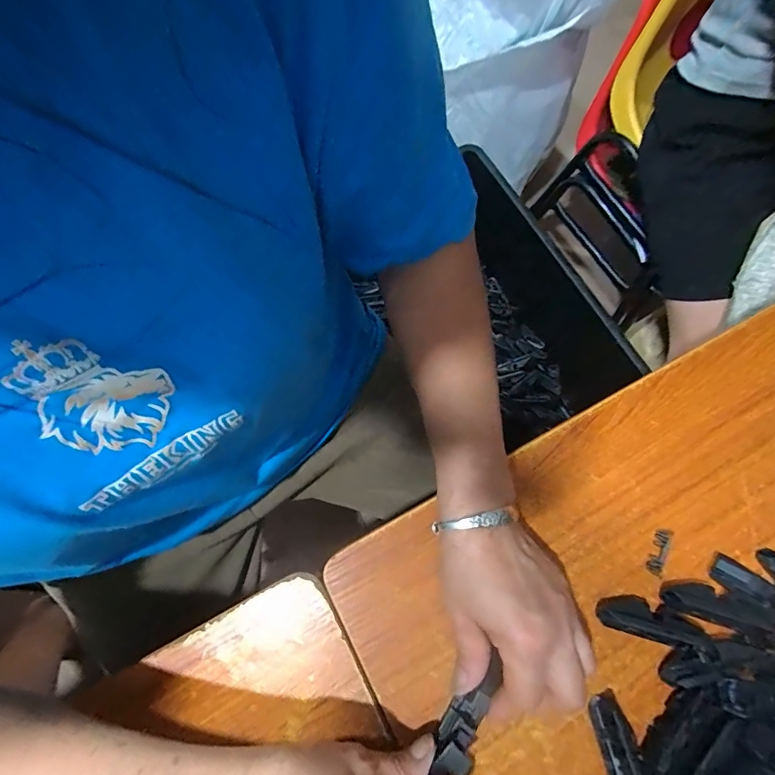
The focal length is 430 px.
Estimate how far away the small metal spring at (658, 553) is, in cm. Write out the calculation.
Endpoints: (665, 528), (653, 575)
Real size ~ 3.6 cm
Apparent size = sqrt((665 - 653)**2 + (575 - 528)**2) = 49 px
Distance = focal length * real size / apparent size = 430 * 3.6 / 49 = 31.6 cm
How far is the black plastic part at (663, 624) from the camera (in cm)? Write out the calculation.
Endpoints: (597, 603), (713, 641)
Real size ~ 8.7 cm
Apparent size = sqrt((713 - 597)**2 + (641 - 603)**2) = 122 px
Distance = focal length * real size / apparent size = 430 * 8.7 / 122 = 30.7 cm
